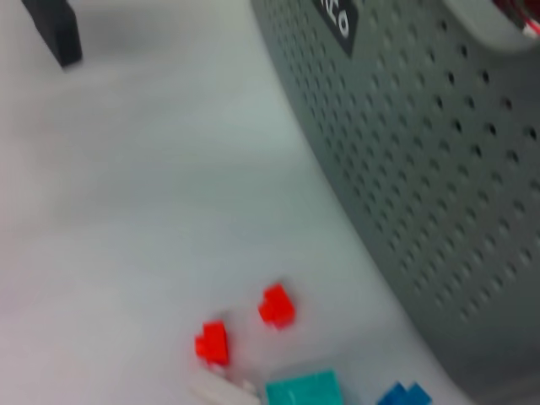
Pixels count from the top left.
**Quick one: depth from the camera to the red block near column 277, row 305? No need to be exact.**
Roughly 24 cm

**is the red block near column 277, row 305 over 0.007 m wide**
Yes

